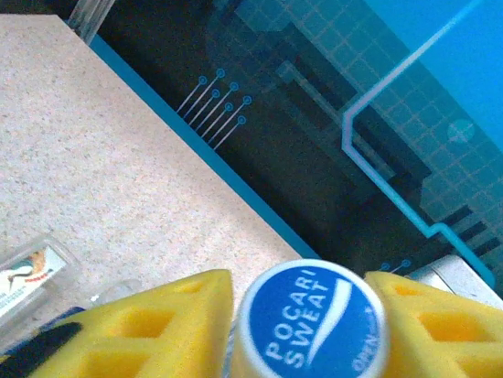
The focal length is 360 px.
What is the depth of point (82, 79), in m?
0.605
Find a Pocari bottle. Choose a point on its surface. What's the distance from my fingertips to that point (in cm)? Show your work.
Where the fingertips would meet: pixel (297, 288), depth: about 9.3 cm
Pocari bottle: pixel (309, 320), depth: about 6.9 cm
Ahead = object depth - fingertip depth = 6.9 - 9.3 = -2.4 cm
Right of the fingertips: about 0.2 cm
Down from the fingertips: about -0.2 cm
Straight-line distance = sqrt(ahead^2 + right^2 + down^2) = sqrt((-2.4)^2 + 0.2^2 + (-0.2)^2) = 2.4 cm
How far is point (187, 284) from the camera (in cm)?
8.1
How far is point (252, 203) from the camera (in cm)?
73.3
